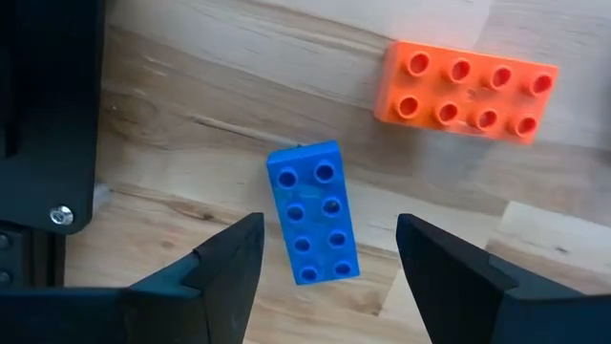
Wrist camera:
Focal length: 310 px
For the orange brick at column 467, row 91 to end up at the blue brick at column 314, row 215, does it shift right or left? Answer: Left
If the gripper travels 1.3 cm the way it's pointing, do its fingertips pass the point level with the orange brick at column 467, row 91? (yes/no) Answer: No
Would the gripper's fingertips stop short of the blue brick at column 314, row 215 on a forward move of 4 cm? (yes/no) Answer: No
